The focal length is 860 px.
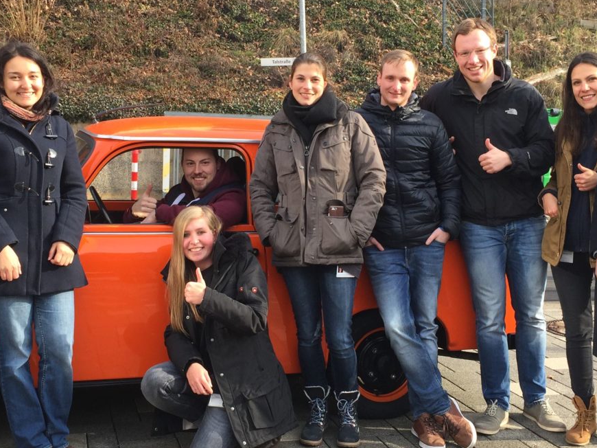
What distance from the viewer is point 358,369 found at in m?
4.89

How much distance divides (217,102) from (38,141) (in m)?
16.3

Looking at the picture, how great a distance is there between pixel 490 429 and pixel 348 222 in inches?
57.6

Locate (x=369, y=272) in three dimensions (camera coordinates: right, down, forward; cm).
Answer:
(39, 26, 465)

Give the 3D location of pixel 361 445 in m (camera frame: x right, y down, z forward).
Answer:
(0.33, 1.18, 4.53)

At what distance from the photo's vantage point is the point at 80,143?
4600mm

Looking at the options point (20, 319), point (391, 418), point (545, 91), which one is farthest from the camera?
point (545, 91)

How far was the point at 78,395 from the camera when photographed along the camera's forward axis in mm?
5195

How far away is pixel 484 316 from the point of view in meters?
4.73

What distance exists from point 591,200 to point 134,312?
2446mm

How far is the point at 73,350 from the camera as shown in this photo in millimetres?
4331

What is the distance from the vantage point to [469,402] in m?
5.31

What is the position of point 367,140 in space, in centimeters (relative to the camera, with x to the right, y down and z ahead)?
(36, -43, 443)

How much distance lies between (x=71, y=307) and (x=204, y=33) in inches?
748

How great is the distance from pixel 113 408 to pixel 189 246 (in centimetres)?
140

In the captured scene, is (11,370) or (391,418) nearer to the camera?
(11,370)

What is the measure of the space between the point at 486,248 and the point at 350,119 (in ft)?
3.40

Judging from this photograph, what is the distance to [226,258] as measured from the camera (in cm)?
428

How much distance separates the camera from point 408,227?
4.52 metres

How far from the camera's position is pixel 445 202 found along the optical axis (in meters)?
4.64

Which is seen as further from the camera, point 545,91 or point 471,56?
point 545,91

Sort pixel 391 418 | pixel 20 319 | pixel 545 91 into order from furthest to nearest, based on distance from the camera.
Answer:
pixel 545 91, pixel 391 418, pixel 20 319
